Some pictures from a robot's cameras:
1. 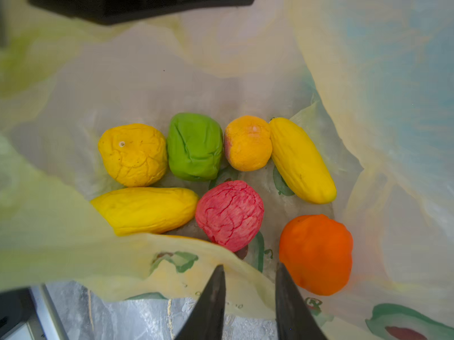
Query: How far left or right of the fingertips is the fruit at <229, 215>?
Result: Left by 1.6 centimetres.
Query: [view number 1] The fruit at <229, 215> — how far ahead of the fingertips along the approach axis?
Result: 7.9 centimetres.
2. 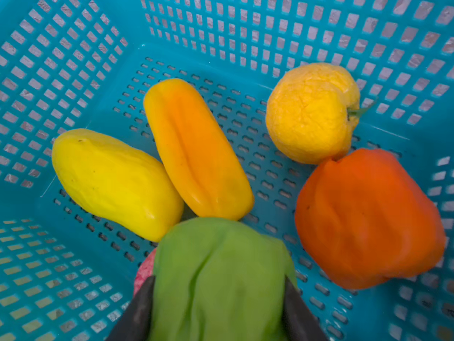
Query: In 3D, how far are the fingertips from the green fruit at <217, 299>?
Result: 2.1 centimetres.
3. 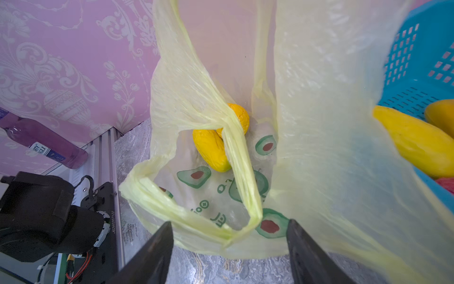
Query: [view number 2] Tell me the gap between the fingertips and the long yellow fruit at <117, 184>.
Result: 10.3 centimetres.
